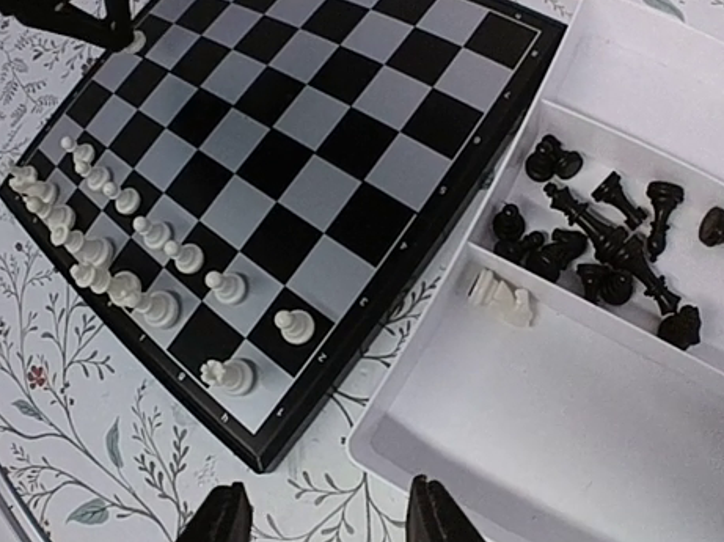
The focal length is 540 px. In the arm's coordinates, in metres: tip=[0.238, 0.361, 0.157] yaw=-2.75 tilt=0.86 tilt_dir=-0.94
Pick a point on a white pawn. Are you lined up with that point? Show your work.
White pawn: pixel (230, 286)
Spot straight below the gripper: (414, 466)
Offset right in the picture ≈ -0.080 m
Offset up in the picture ≈ 0.086 m
Picture right, in the arm's axes = (cos(yaw), sin(yaw)) = (cos(-2.75), sin(-2.75)) = (-0.924, -0.382)
Picture up, in the arm's axes = (-sin(yaw), cos(yaw)) = (0.382, -0.924)
Move = offset right × picture right + offset up × picture up = -0.080 × (-0.924, -0.382) + 0.086 × (0.382, -0.924) = (0.107, -0.049) m
New position = tip + move = (0.238, 0.361) + (0.107, -0.049) = (0.345, 0.312) m
Length of the move = √(0.107² + (-0.049)²) = 0.118 m
Lined up (within 0.02 m)? 0.118 ≥ 0.02, so no
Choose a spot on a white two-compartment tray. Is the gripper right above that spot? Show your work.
White two-compartment tray: pixel (646, 467)
Spot straight below the gripper: (414, 466)
Offset right in the picture ≈ 0.106 m
Offset up in the picture ≈ -0.014 m
Picture right, in the arm's axes = (cos(yaw), sin(yaw)) = (cos(-2.75), sin(-2.75)) = (-0.924, -0.382)
Picture up, in the arm's axes = (-sin(yaw), cos(yaw)) = (0.382, -0.924)
Move = offset right × picture right + offset up × picture up = 0.106 × (-0.924, -0.382) + (-0.014) × (0.382, -0.924) = (-0.103, -0.028) m
New position = tip + move = (0.238, 0.361) + (-0.103, -0.028) = (0.135, 0.333) m
Length of the move = √((-0.103)² + (-0.028)²) = 0.107 m
Lined up (within 0.02 m)? 0.107 ≥ 0.02, so no
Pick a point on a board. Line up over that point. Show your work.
Board: pixel (321, 98)
Spot straight below the gripper: (414, 466)
Offset right in the picture ≈ -0.034 m
Offset up in the picture ≈ 0.189 m
Picture right, in the arm's axes = (cos(yaw), sin(yaw)) = (cos(-2.75), sin(-2.75)) = (-0.924, -0.382)
Picture up, in the arm's axes = (-sin(yaw), cos(yaw)) = (0.382, -0.924)
Move = offset right × picture right + offset up × picture up = -0.034 × (-0.924, -0.382) + 0.189 × (0.382, -0.924) = (0.104, -0.162) m
New position = tip + move = (0.238, 0.361) + (0.104, -0.162) = (0.342, 0.199) m
Length of the move = √(0.104² + (-0.162)²) = 0.193 m
Lined up to begin with (within 0.02 m)? 0.193 ≥ 0.02, so no
